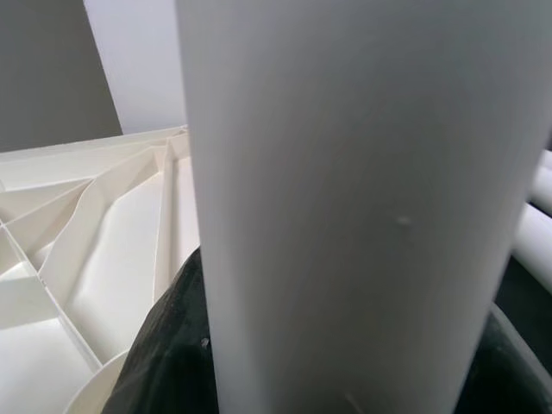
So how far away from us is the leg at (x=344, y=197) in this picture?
48 millimetres
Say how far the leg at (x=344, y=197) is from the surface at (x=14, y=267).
323 millimetres
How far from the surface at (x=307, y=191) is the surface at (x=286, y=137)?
8 millimetres
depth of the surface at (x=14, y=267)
279 millimetres
